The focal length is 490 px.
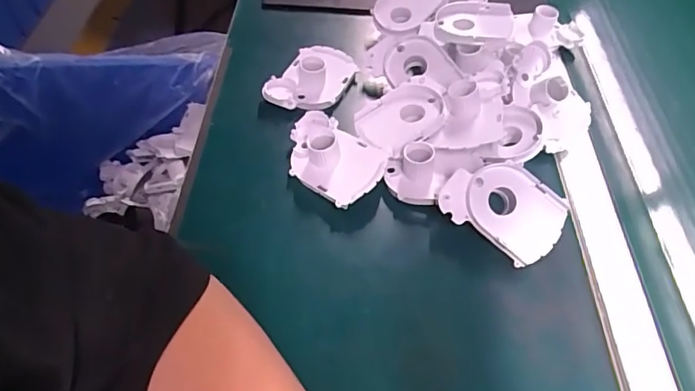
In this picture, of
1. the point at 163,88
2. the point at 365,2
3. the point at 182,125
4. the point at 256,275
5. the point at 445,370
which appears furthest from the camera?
the point at 182,125

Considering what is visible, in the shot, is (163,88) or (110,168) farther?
(110,168)

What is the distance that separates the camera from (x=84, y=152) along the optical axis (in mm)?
781

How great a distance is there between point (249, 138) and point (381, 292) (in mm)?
200

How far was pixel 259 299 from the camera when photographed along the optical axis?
387 millimetres

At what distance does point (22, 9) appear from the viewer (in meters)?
1.421

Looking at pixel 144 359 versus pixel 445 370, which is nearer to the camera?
pixel 144 359

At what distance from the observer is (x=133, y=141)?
787 mm

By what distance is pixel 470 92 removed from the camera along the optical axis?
1.456 feet

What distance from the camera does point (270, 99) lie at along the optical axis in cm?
49.4

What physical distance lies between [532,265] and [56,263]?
33.8 cm

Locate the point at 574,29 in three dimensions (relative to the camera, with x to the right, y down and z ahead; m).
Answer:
(0.261, -0.191, 0.564)

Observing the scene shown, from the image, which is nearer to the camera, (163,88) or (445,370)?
(445,370)

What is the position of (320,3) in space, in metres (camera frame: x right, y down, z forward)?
(-0.032, -0.234, 0.598)

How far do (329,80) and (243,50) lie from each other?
0.359 ft

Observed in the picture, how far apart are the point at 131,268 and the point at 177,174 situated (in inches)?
19.21

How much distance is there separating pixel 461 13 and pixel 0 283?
480 mm

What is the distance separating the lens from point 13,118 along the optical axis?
73.5 centimetres

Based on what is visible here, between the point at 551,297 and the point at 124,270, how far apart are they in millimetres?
310

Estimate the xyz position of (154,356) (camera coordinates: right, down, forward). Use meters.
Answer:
(-0.110, 0.091, 0.279)

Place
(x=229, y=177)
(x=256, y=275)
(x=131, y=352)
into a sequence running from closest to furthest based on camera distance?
(x=131, y=352)
(x=256, y=275)
(x=229, y=177)

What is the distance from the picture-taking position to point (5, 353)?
0.228 metres

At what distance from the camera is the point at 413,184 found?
1.415ft
